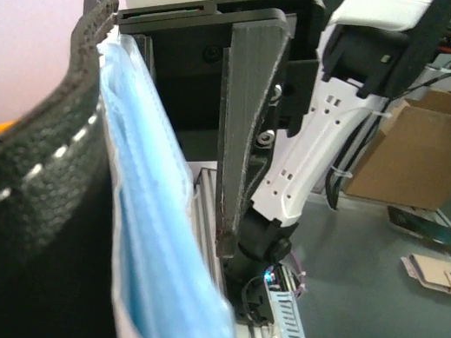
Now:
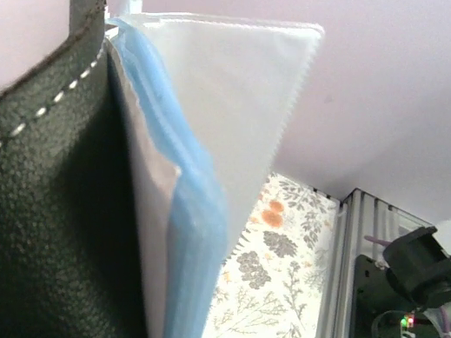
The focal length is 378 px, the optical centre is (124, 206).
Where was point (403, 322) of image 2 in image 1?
[267, 278]
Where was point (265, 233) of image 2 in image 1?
hidden
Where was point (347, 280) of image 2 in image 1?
[213, 258]
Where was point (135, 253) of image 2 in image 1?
moved
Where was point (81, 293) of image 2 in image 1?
moved
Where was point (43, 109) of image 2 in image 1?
moved
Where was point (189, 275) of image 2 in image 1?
moved
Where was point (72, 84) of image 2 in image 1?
moved
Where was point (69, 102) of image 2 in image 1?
moved
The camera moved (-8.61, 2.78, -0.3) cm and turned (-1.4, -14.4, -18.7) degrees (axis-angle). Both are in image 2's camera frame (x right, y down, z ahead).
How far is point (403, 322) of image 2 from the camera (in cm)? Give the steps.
Same point in image 1: (267, 278)
Lens distortion: too large to triangulate
Depth by eye: about 57.5 cm
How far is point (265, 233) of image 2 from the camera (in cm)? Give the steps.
Same point in image 1: hidden, so can't triangulate
Depth by eye: about 65.2 cm
